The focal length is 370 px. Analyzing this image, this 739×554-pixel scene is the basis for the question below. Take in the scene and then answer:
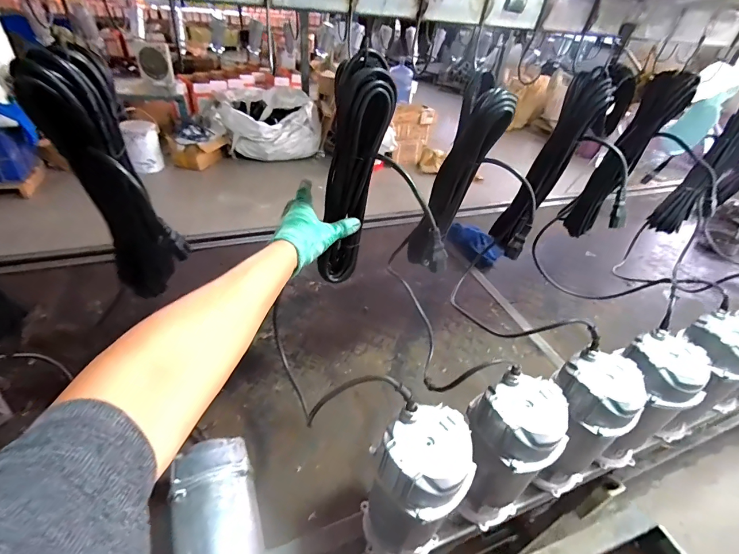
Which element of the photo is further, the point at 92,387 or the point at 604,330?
the point at 604,330

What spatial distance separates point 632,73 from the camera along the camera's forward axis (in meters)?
0.649

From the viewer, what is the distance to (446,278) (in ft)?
4.142

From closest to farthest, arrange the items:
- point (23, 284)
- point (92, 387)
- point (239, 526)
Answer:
1. point (92, 387)
2. point (239, 526)
3. point (23, 284)

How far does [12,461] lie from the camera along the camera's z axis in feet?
0.694

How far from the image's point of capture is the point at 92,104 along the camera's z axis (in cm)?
37.8

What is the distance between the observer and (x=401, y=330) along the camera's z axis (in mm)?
1060

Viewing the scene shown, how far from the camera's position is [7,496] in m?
0.193

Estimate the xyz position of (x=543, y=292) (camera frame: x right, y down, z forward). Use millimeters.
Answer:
(607, 53, 1292)

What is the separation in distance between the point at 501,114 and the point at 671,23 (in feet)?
1.332

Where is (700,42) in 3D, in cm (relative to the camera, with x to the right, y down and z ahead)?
(62.9, -44.5, 70.6)

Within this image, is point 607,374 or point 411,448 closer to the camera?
point 411,448

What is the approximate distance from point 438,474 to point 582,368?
0.328m

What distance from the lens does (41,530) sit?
18.8cm

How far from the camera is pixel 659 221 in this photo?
979 mm

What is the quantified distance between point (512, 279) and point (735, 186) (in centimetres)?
66.0

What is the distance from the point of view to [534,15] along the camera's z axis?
0.553 metres

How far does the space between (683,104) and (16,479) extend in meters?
0.998

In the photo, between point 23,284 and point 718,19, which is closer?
point 718,19

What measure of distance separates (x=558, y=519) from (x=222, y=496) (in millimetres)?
1000

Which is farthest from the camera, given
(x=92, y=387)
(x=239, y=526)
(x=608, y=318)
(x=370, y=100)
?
(x=608, y=318)

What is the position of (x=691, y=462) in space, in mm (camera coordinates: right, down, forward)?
(1498, 864, 1727)

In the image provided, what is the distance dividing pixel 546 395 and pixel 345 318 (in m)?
0.628
